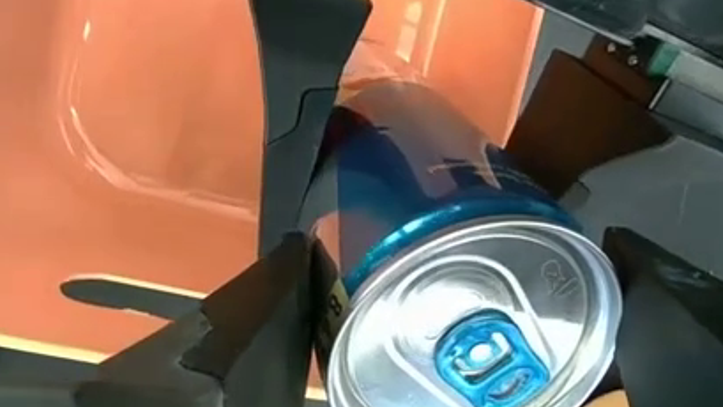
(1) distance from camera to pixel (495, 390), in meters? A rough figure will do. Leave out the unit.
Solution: 0.10
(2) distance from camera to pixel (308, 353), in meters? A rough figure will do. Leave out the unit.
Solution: 0.10
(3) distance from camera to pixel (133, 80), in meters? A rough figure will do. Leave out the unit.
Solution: 0.23
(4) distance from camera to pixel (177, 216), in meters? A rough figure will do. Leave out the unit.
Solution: 0.23
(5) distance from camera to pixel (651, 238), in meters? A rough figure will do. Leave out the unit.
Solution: 0.28
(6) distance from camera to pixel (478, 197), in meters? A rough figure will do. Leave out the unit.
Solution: 0.09
